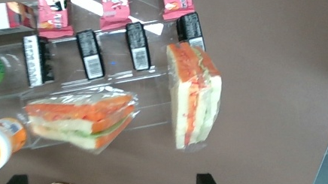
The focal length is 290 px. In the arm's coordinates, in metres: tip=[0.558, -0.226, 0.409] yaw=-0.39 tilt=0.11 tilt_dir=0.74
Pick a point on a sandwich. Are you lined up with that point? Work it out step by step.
Sandwich: pixel (192, 94)
Where the gripper would land: (119, 115)
Error right in the image: about 0.084 m
Error up in the image: about 0.027 m
Image right, in the arm's axes = (cos(yaw), sin(yaw)) = (cos(-0.39), sin(-0.39)) = (0.925, -0.380)
Image up, in the arm's axes = (-sin(yaw), cos(yaw)) = (0.380, 0.925)
Move = error right * image right + error up * image up = 0.084 * (0.925, -0.380) + 0.027 * (0.380, 0.925) = (0.088, -0.007) m
New position = tip + move = (0.558, -0.226) + (0.088, -0.007) = (0.646, -0.233) m
Length of the move = sqrt(0.088^2 + (-0.007)^2) = 0.088 m
Lined up (within 0.02 m)? 0.088 >= 0.02, so no
